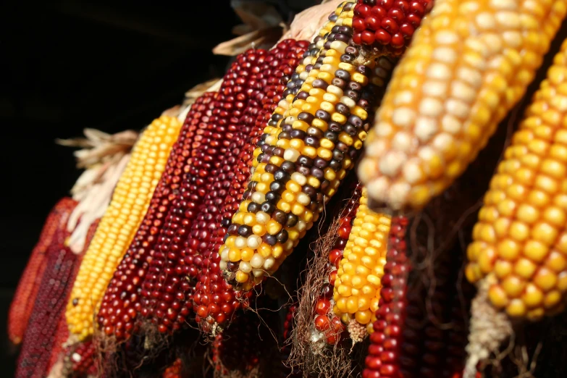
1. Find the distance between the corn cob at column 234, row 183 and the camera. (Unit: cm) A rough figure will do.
Its depth is about 40 cm.
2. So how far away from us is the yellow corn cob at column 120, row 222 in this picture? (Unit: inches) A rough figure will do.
Depth: 20 in.
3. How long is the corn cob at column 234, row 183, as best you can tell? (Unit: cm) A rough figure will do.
It's 17 cm long.
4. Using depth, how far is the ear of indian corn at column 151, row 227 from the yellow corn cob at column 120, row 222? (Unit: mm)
Just about 53 mm.
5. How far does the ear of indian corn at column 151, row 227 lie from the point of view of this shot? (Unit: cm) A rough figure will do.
Its depth is about 47 cm.
